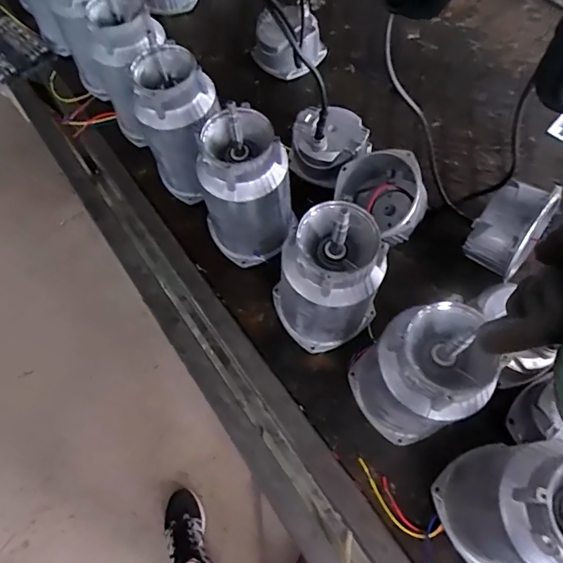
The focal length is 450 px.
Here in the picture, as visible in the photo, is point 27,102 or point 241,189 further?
point 27,102

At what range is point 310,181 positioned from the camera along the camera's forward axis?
75.6 cm

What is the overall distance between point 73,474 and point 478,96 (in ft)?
4.823

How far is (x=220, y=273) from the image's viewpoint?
70.6cm

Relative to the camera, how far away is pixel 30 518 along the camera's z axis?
133.6cm

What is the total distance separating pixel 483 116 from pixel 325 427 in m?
0.633

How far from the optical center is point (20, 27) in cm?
96.5

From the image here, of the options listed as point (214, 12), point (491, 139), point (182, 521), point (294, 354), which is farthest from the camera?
point (182, 521)

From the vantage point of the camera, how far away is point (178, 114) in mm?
624

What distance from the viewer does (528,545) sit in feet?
1.250

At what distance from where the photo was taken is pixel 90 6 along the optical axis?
67.5 centimetres

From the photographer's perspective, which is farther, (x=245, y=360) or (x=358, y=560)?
(x=245, y=360)

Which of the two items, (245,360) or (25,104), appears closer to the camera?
(245,360)

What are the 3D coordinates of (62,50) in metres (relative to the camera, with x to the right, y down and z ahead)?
(-0.463, -0.488, 0.944)

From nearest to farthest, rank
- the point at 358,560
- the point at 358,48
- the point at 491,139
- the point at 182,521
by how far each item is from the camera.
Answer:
the point at 358,560, the point at 491,139, the point at 358,48, the point at 182,521

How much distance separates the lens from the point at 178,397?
57.46 inches

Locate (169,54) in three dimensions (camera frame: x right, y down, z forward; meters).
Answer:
(-0.152, -0.307, 0.604)

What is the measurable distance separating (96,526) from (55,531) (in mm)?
121

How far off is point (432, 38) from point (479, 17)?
14.0 cm

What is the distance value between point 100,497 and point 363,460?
109.1 centimetres

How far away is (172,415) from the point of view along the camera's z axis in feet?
4.713

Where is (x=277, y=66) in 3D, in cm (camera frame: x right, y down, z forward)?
(-0.8, -41.5, 86.0)

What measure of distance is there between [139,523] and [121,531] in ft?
0.183
